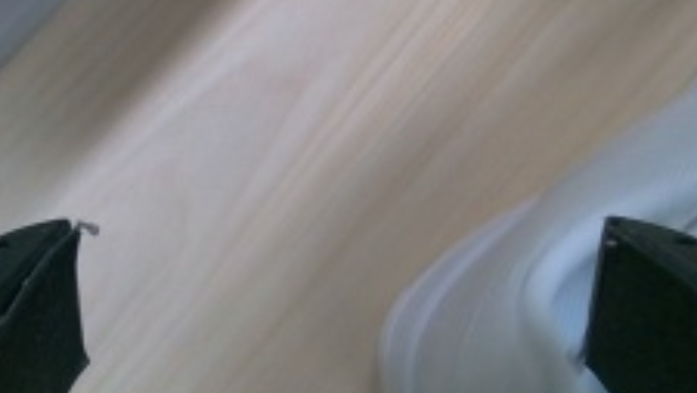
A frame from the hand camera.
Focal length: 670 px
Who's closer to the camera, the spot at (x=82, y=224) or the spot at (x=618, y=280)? The spot at (x=618, y=280)
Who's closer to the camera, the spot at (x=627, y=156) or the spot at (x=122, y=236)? The spot at (x=627, y=156)
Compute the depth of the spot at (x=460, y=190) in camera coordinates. 234 millimetres
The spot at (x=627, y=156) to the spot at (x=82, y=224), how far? 162 millimetres
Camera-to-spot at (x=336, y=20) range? 235 millimetres
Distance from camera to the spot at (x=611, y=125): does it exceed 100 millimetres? Yes
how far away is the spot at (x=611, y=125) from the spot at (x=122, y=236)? 171 millimetres
